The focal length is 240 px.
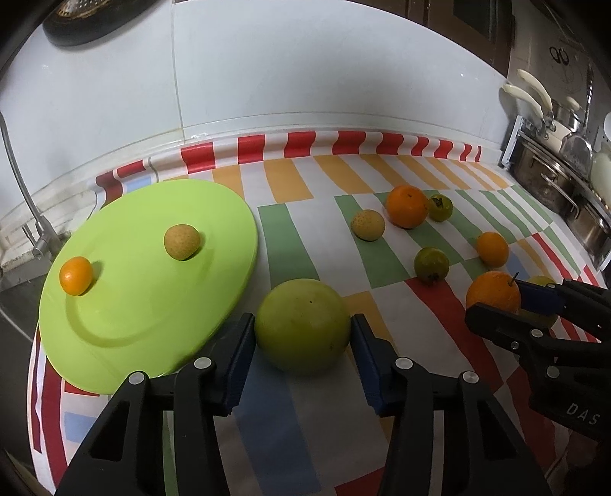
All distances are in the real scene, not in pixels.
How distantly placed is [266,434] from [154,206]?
0.747ft

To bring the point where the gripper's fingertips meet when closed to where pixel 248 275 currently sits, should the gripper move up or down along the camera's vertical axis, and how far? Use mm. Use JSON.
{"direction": "up", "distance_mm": 25}

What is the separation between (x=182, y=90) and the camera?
207 millimetres

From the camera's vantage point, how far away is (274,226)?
0.657 ft

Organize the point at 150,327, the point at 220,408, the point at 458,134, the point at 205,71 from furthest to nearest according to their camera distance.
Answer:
the point at 458,134 > the point at 205,71 > the point at 150,327 > the point at 220,408

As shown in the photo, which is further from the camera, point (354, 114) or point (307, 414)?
point (354, 114)

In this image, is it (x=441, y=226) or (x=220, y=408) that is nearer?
(x=220, y=408)

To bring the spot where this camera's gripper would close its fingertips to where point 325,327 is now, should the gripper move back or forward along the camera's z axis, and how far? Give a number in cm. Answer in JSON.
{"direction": "back", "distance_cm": 3.4}

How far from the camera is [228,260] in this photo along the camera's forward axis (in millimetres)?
154

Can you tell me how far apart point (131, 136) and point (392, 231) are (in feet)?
1.12

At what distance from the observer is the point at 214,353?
8.5 cm

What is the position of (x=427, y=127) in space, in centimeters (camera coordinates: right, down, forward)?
(23.0, -24.3, 33.8)

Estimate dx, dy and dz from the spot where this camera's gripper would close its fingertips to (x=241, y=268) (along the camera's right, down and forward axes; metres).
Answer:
(-0.039, -0.029, 0.016)

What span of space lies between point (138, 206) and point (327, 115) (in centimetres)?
27.5

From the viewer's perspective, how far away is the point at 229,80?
0.715 feet

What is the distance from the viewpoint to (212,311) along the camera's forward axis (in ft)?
0.41

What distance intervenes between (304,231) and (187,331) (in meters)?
0.12

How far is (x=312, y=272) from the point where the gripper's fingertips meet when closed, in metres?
0.04

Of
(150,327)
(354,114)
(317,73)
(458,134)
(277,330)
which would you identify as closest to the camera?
(277,330)

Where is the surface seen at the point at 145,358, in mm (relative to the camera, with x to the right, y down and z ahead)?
(-89, 57, 103)

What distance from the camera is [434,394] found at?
61 millimetres

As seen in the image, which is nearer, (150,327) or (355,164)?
(150,327)

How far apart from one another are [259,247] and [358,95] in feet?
0.90

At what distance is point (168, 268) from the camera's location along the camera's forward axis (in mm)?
160

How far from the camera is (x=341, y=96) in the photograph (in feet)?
0.89

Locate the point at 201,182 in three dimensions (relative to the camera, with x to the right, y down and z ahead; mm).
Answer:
(-105, -80, 217)

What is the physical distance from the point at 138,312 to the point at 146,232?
0.09 m
